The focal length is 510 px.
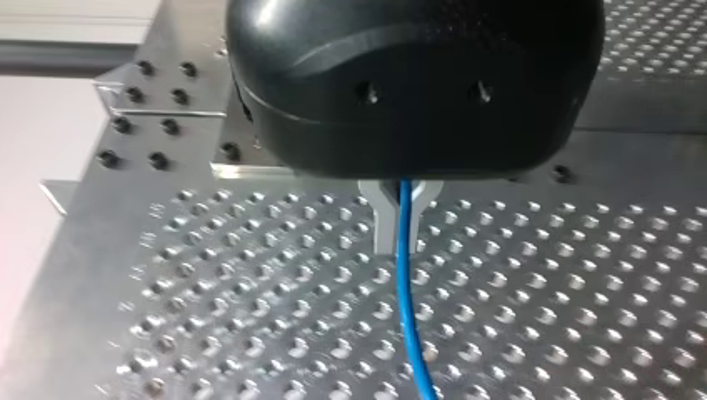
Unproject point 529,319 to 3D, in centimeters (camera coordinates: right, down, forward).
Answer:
(8.3, 5.1, 24.8)

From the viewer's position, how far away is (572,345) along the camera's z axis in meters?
0.240

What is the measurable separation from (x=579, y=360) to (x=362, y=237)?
0.121m

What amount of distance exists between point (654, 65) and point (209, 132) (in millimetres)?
335

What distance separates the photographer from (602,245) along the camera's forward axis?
279mm

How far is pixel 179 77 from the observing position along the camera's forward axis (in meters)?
0.356

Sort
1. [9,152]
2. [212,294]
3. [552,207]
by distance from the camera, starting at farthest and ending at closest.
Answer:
1. [9,152]
2. [552,207]
3. [212,294]

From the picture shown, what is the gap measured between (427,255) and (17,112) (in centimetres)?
32.1

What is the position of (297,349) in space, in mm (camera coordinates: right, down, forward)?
(-29, 62, 235)

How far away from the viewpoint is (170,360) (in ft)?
0.749

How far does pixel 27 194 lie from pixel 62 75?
0.507 feet

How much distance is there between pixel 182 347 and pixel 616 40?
39.5 centimetres

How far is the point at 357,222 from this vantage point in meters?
0.282

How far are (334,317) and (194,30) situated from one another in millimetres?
270

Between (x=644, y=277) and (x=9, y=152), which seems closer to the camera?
(x=644, y=277)

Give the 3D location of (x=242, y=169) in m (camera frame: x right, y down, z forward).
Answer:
(-0.069, -0.028, 0.301)

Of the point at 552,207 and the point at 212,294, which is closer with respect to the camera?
the point at 212,294

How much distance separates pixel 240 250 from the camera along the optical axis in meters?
0.267

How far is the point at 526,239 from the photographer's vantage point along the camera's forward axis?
279 mm

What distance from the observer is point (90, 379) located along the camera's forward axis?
22.2cm

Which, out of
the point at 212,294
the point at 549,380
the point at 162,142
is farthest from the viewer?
the point at 162,142

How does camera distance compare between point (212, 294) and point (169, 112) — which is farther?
point (169, 112)

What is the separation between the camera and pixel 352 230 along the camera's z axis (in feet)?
0.913
